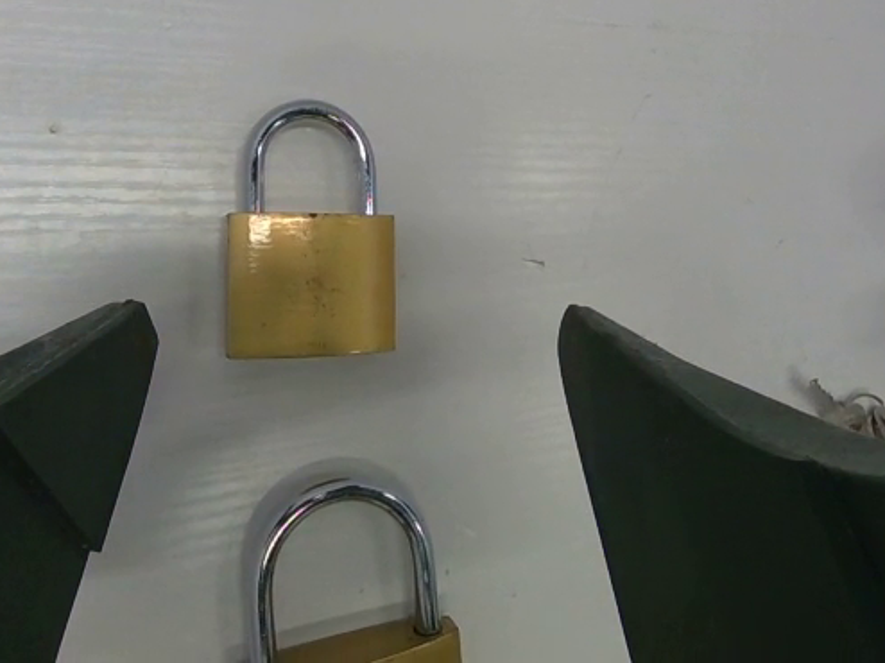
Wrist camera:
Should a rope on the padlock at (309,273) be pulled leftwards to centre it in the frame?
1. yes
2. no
2
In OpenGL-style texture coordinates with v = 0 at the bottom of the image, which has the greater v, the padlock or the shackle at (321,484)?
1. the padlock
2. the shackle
1
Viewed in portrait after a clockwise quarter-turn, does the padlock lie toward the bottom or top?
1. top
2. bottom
1
